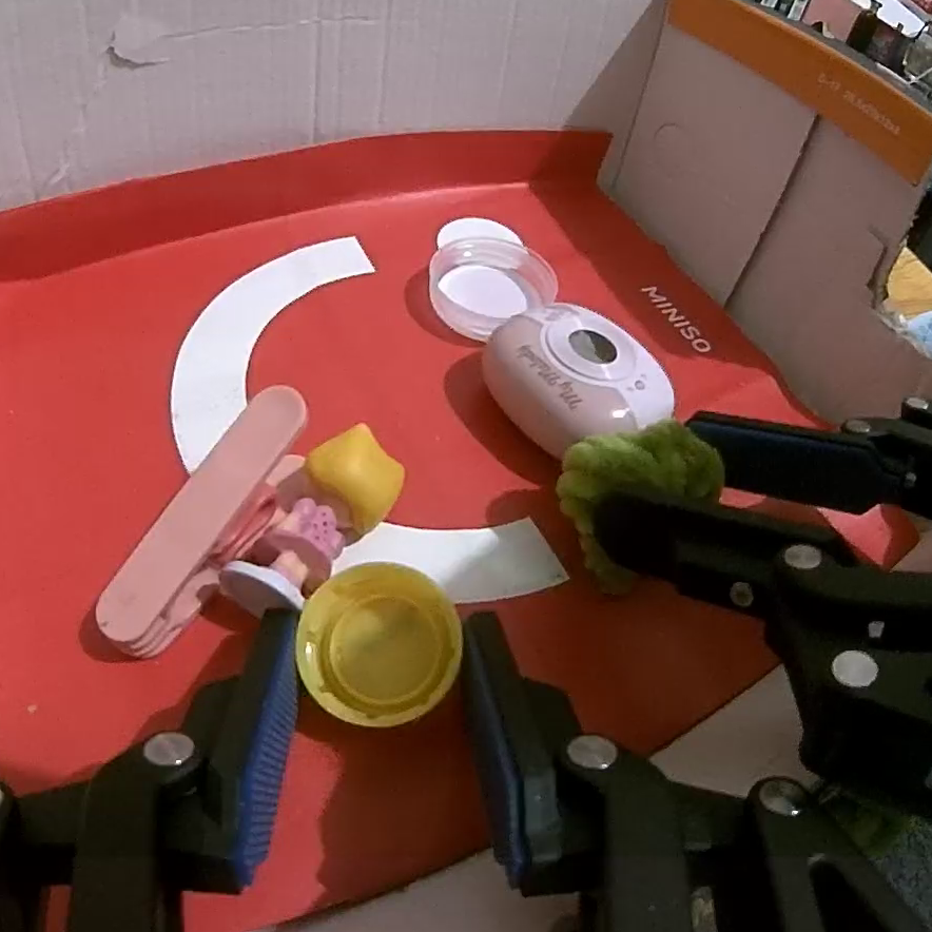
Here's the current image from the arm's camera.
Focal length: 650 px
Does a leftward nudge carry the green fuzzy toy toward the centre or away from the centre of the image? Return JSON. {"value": "toward the centre"}
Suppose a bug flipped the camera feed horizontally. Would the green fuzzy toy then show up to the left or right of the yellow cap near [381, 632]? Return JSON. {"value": "left"}
